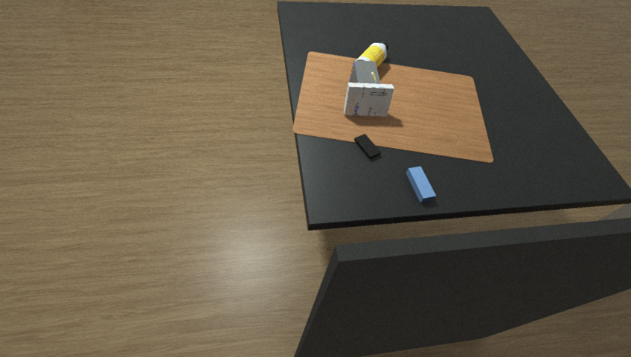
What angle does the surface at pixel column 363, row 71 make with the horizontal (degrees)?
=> 0
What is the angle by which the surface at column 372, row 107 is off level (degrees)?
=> 76
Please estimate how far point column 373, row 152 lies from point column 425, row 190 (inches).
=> 5.9
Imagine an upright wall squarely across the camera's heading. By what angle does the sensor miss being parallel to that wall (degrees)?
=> 55
